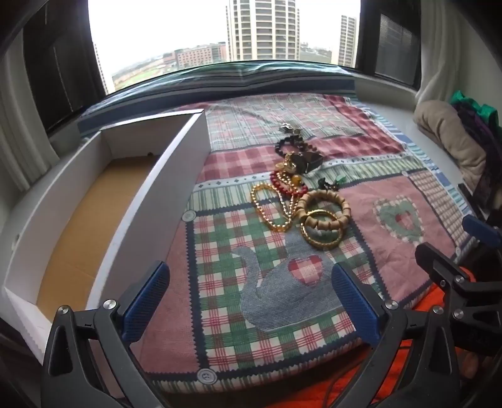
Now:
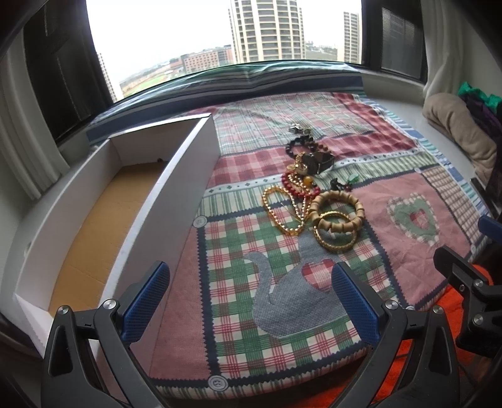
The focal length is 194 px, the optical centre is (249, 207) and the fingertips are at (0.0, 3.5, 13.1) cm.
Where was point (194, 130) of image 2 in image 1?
[186, 126]
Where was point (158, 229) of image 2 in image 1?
[149, 222]
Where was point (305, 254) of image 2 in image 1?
[291, 250]
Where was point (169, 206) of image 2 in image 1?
[160, 200]
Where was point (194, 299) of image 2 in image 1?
[182, 293]
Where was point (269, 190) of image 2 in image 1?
[258, 186]
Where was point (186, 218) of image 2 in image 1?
[176, 212]
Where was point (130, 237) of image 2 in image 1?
[121, 231]
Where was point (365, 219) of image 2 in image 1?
[351, 218]
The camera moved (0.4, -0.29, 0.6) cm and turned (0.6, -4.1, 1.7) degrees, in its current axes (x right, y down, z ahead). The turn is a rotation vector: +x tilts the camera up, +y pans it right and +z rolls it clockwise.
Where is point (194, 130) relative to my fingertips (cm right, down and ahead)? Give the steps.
In image 1: (186, 126)
Lens distortion: too large to triangulate
Estimated depth ≈ 30.6 cm
Right of the camera ≈ -9.5 cm
Down from the camera ≈ -13.3 cm
Offset = (right, down, depth) - fingertips = (-9.5, -13.3, 30.6) - (0.0, 3.5, 13.1) = (-9.5, -16.8, 17.5) cm
Is that point where the fingertips would close? no
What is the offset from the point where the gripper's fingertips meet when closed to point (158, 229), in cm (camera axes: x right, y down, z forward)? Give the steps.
In image 1: (149, 222)
Lens distortion: too large to triangulate
Estimated depth ≈ 20.8 cm
Right of the camera ≈ -10.7 cm
Down from the camera ≈ 2.5 cm
Offset = (right, down, depth) - fingertips = (-10.7, 2.5, 20.8) - (0.0, 3.5, 13.1) = (-10.7, -1.0, 7.7) cm
Is that point where the fingertips would close? no
